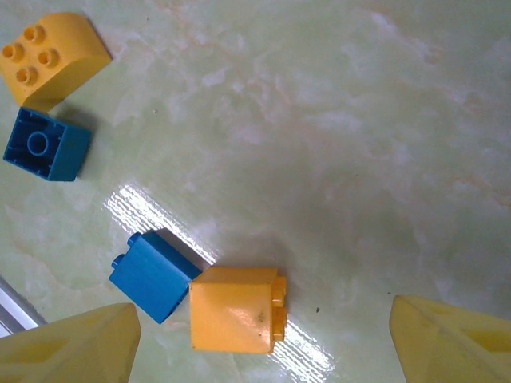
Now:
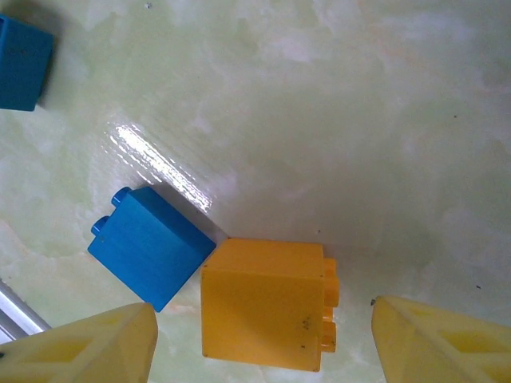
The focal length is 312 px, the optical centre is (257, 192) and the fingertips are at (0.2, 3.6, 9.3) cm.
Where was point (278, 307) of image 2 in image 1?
[242, 306]
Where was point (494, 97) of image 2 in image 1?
[379, 162]
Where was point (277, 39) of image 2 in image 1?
[239, 130]
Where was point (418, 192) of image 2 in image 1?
[339, 227]
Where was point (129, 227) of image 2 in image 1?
[140, 260]
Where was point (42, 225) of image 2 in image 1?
[72, 264]
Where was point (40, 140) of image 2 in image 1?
[76, 201]
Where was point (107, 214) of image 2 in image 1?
[122, 252]
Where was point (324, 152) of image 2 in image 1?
[274, 202]
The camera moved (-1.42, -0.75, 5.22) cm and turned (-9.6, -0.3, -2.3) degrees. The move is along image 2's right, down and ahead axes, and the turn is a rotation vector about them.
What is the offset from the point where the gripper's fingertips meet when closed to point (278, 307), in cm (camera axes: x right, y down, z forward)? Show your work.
Same point in image 1: (242, 306)
Lens distortion: small
Without the rotation = (242, 306) rotated by (9.6, 0.3, 2.3) degrees = (241, 249)
Disparity in y = 249 − 307 = -58 px
Pixels from centre = 249 − 192 = 57 px
Depth = (focal length × move down − pixels from centre × move ahead) ÷ disparity = (312 × (-0.75) − 57 × 5.22) ÷ (-58) = (-234 − 297.54) ÷ (-58) = -531.54 ÷ (-58) = 9.2 cm
Right of the camera = (x − centre x) × depth ÷ focal length = (278 − 257) × 9.2 ÷ 312 = 0.6 cm
Down from the camera = (y − centre y) × depth ÷ focal length = (307 − 192) × 9.2 ÷ 312 = 3.4 cm
Offset = (right, down, depth) − fingertips = (0.6, 3.4, 9.2) − (0.2, 3.6, 9.3) = (0.4, -0.2, -0.1) cm
Would the fingertips close on that exact spot? yes
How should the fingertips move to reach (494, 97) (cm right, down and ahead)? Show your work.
Same point in image 1: (379, 162)
Lens distortion: small
Without the rotation = (379, 162) rotated by (9.6, 0.3, 2.3) degrees = (387, 113)
Disparity in x = 387 − 494 = -107 px
Pixels from centre = 387 − 257 = 130 px
Depth = (focal length × move right − pixels from centre × move ahead) ÷ disparity = (312 × (-1.42) − 130 × 5.22) ÷ (-107) = (-443.04 − 678.6) ÷ (-107) = -1121.64 ÷ (-107) = 10.5 cm
Right of the camera = (x − centre x) × depth ÷ focal length = (494 − 257) × 10.5 ÷ 312 = 8.0 cm
Down from the camera = (y − centre y) × depth ÷ focal length = (97 − 192) × 10.5 ÷ 312 = -3.2 cm
Offset = (right, down, depth) − fingertips = (8.0, -3.2, 10.5) − (0.2, 3.6, 9.3) = (7.8, -6.8, 1.2) cm
Would the fingertips close on that exact spot? no
